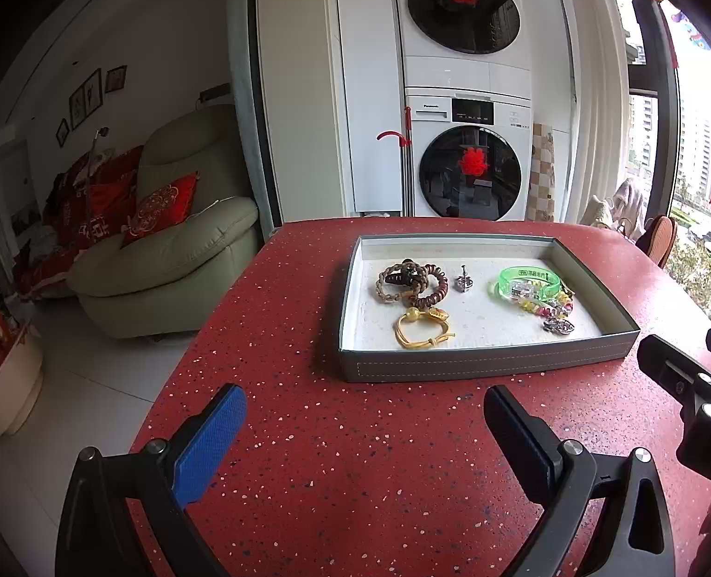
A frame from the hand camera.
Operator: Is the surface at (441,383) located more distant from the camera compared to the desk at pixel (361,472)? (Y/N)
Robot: Y.
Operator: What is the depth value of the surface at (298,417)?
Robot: About 8in.
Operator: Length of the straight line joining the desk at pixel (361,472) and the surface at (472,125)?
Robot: About 53in.
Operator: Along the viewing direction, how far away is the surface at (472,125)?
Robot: About 41in.
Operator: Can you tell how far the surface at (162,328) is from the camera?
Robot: About 39in.
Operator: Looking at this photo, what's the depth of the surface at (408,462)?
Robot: About 6in.
